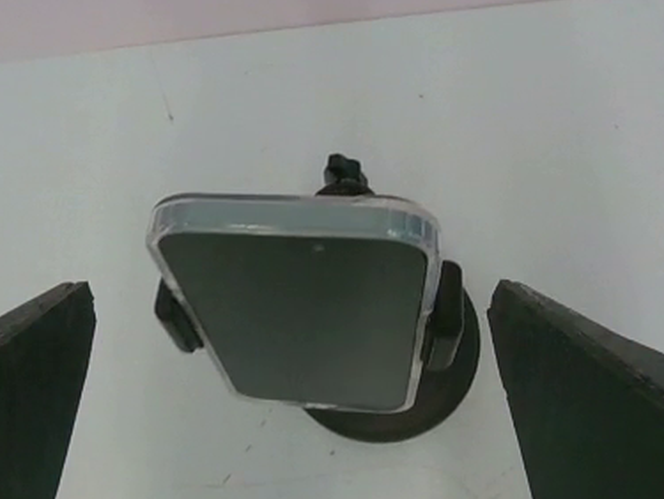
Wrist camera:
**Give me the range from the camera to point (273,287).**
19.0 centimeters

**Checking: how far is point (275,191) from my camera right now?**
44.0 centimeters

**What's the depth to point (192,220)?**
16.7 centimeters

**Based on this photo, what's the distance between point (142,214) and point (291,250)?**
29.7 centimeters

